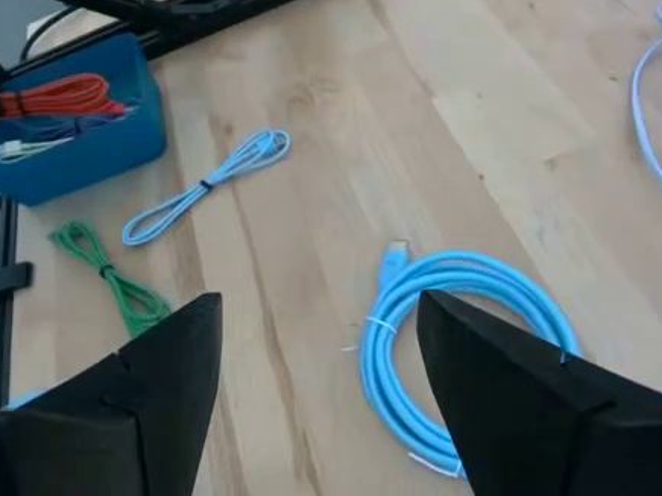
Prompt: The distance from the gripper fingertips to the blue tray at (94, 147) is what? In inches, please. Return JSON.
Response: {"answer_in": 15.7}

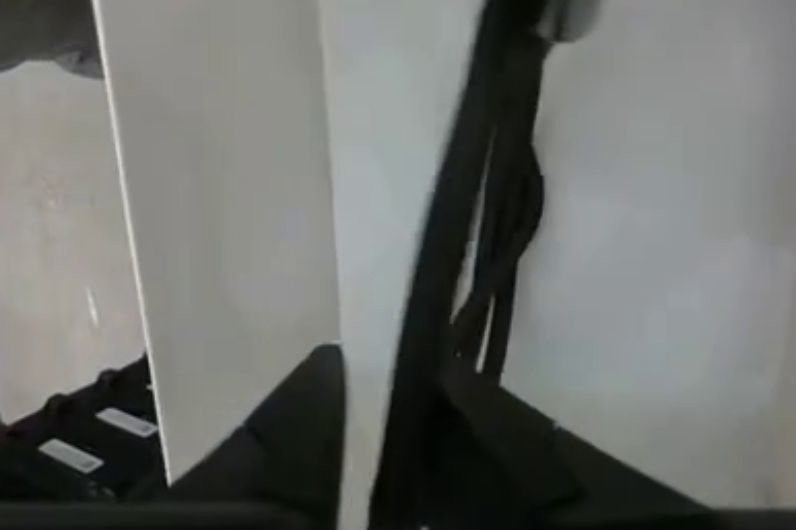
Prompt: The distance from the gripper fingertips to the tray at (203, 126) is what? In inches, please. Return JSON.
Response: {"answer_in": 3.2}

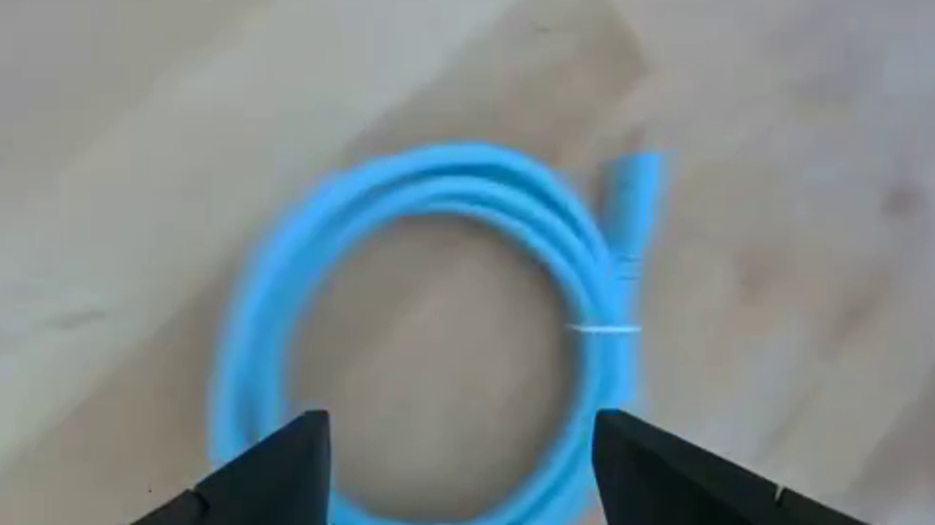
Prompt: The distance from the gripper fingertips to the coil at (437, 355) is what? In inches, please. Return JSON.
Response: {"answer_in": 3.4}

